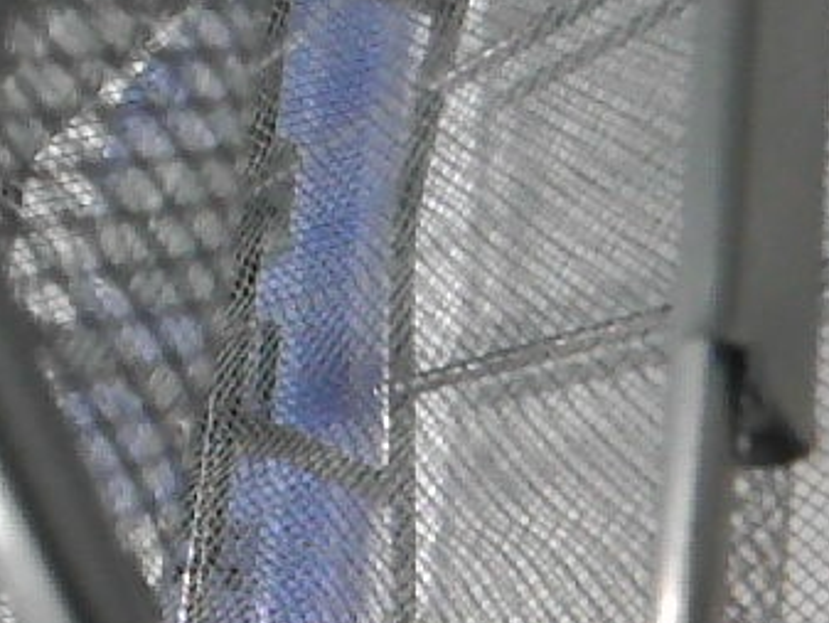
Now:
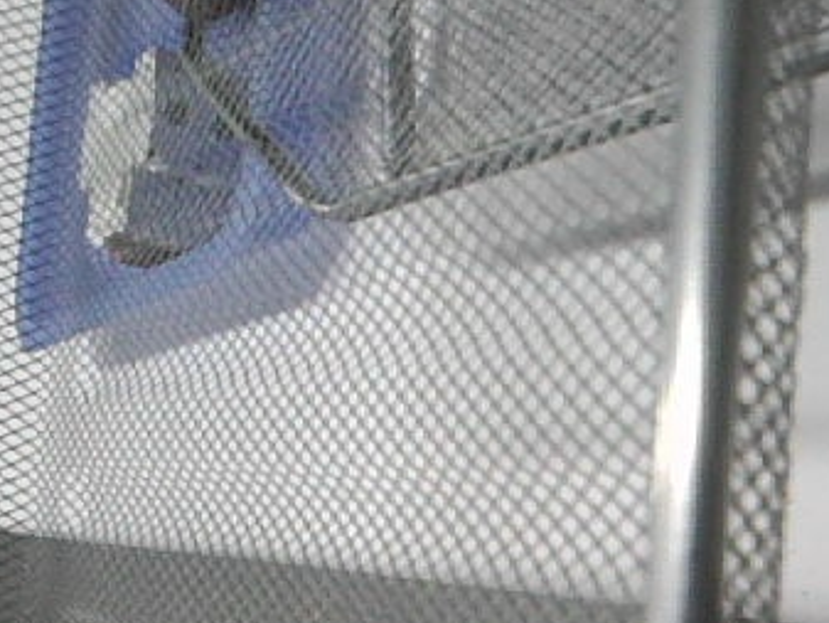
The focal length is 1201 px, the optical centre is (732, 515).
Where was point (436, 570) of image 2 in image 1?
out of view
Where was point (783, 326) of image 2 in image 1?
moved
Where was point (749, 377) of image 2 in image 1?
moved
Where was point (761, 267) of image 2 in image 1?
moved
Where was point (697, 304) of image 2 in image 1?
moved
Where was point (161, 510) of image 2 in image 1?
out of view
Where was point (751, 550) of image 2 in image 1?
moved
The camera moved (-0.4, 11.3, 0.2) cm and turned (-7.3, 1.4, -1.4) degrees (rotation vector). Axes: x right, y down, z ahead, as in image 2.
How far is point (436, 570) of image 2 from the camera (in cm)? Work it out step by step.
Same point in image 1: out of view, so can't triangulate
Estimated depth ~ 19.3 cm
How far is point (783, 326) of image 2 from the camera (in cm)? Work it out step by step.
Same point in image 1: it moved, so can't triangulate
Estimated depth ~ 10.2 cm
